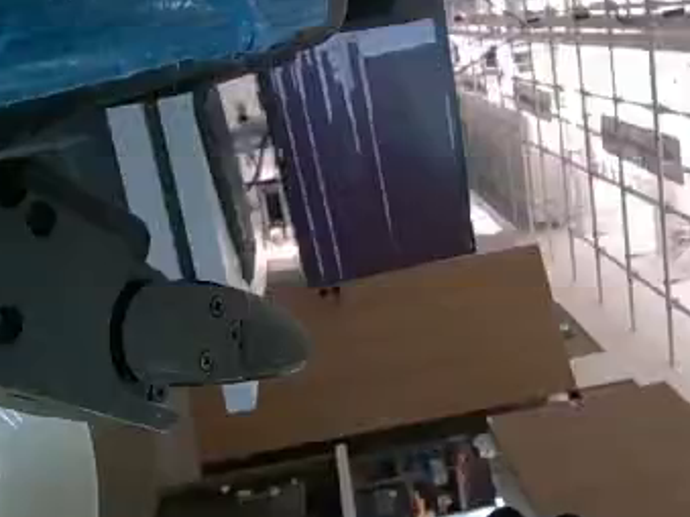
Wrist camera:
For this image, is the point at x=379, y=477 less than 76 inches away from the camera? no
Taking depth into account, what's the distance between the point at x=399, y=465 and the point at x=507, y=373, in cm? around 63.1 centimeters
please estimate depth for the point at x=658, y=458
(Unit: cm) around 267.0 centimeters
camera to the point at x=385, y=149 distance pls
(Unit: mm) around 1617 millimeters
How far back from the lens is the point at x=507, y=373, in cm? around 347.8 centimeters
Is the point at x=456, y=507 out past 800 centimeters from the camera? no
